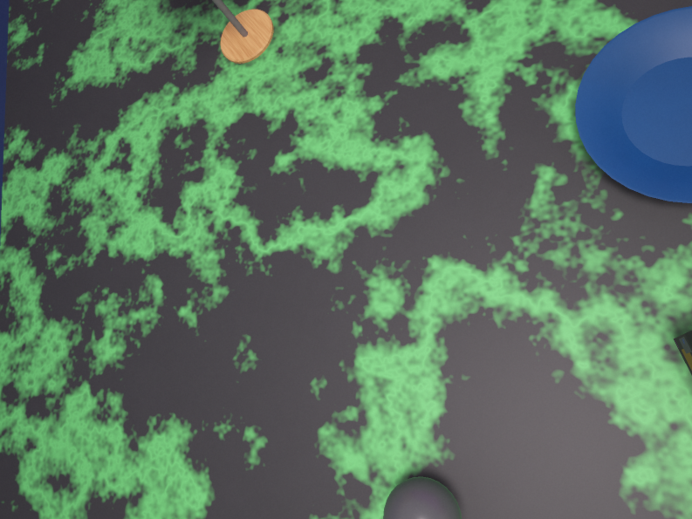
### Can you measure the surface at (243, 17) to the surface at (319, 307)? I need it in cm. Round it.
41

### Estimate the camera's range to the surface at (430, 369). I need it in cm. Round it.
51

### Less than 94cm from the camera: is that where the surface at (642, 189) is? (Y/N)
Y

### what is distance of the surface at (138, 493) to the camera
I need it in cm. Round it.
59

### Which of the surface at (243, 17) and the surface at (319, 307) is at the greater distance from the camera?
surface at (243, 17)

### Tell me how far into the scene the surface at (402, 441) sits, measured from the camera. I need it in cm. Round it.
50

### Where along the depth axis is the surface at (620, 52), counting from the camera? I need it in cm. Round it.
50

### dist the surface at (430, 369) to the surface at (642, 189)? I need it in cm. Round it.
25

